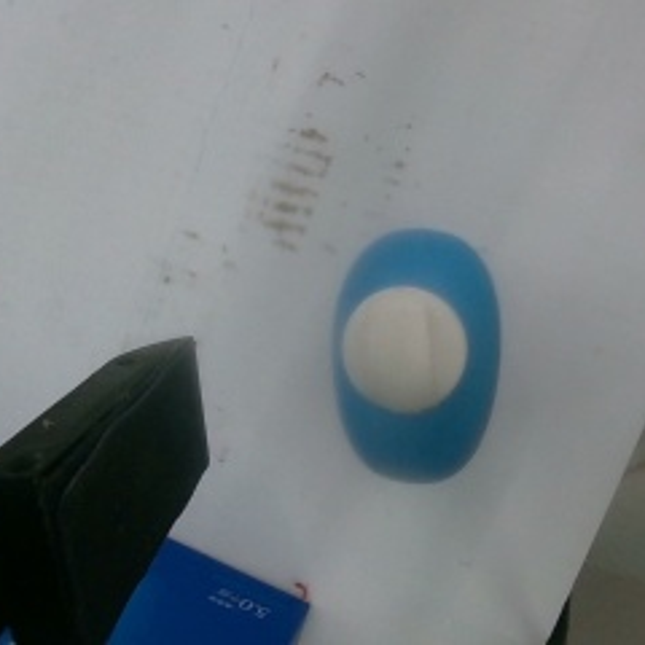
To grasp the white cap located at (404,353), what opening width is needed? 0.032m
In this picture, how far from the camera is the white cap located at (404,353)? 0.150m
